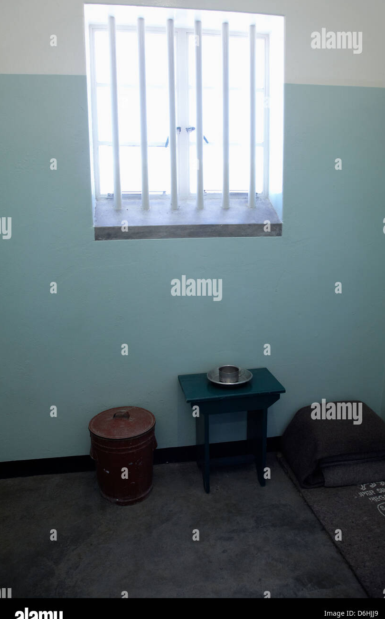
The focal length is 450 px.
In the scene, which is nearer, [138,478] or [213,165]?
[138,478]

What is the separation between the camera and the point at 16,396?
2.94 metres

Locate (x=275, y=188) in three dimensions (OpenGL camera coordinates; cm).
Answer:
(58, 84, -313)

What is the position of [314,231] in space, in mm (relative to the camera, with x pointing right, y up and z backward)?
(841, 536, -3066)

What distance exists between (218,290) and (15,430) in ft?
5.38

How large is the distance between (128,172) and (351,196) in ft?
5.08

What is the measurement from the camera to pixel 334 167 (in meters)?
3.01

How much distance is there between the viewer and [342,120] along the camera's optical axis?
2961mm

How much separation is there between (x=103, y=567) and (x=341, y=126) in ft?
9.79

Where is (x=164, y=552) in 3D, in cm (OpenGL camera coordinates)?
(-15, -129, -237)

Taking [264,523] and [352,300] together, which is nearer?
[264,523]

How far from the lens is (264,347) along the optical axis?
10.4 ft

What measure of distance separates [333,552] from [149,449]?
1184 mm

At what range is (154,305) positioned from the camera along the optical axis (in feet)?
9.77

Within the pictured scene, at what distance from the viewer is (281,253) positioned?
10.0 feet

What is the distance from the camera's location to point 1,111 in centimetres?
263

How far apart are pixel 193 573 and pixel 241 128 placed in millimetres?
2770

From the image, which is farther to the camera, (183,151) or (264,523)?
(183,151)

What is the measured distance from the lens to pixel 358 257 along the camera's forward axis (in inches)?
124

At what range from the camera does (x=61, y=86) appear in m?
2.64

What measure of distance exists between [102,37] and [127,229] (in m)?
1.30
